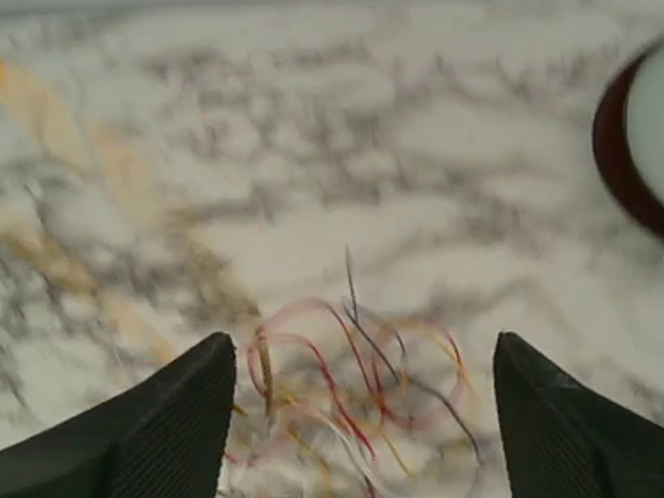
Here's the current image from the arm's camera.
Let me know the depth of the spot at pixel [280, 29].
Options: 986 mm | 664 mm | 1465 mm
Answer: 664 mm
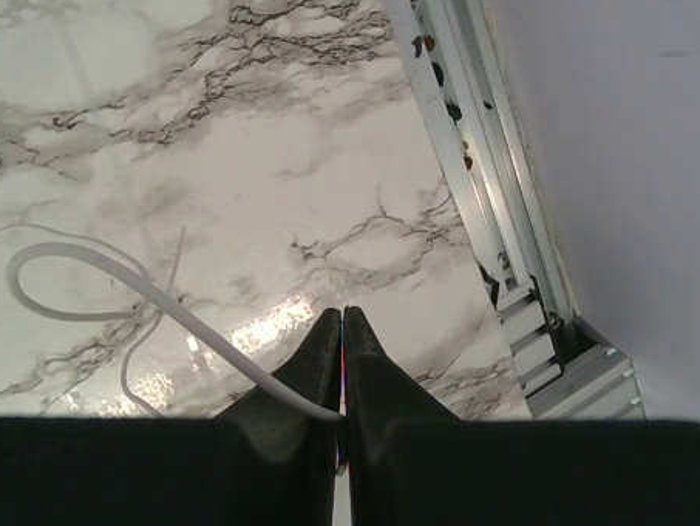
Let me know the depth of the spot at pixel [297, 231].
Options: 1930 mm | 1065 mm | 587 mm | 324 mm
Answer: 324 mm
